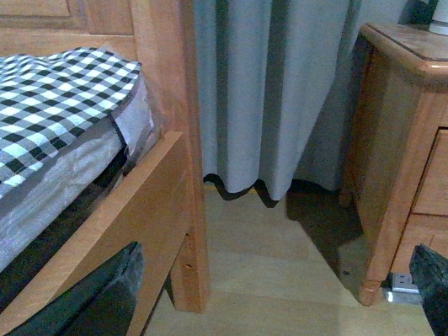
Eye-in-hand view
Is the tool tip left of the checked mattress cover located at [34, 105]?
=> No.
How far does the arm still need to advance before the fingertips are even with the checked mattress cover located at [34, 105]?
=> 203 mm.
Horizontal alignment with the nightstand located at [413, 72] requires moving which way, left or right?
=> Right.
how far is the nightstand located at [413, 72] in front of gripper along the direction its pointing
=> 373 mm.
